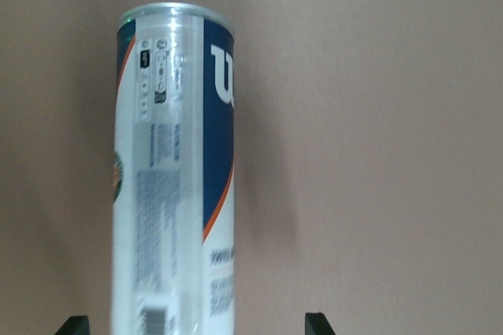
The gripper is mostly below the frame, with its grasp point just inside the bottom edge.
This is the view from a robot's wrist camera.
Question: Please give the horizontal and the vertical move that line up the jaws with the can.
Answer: left 11 millimetres; up 55 millimetres

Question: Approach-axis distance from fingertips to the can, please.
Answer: 9 millimetres

